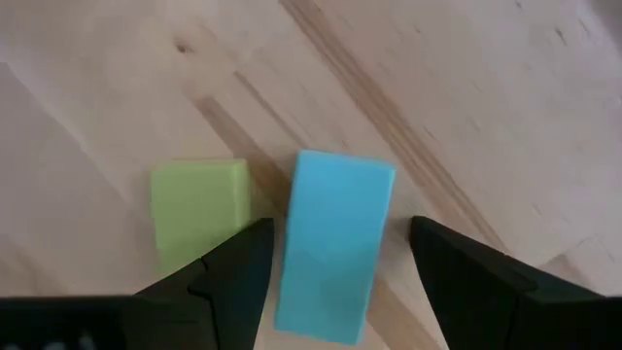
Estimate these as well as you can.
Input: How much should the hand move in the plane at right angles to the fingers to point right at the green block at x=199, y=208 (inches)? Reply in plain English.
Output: Aiming the tool tip at the green block at x=199, y=208 without moving forward requires 1.9 inches left and 0.4 inches up.
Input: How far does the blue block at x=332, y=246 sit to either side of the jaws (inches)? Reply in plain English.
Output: With respect to the gripper tips, the lateral displacement of the blue block at x=332, y=246 is 0.2 inches left.
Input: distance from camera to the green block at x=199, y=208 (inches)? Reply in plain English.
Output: In camera coordinates, the green block at x=199, y=208 has a depth of 3.9 inches.
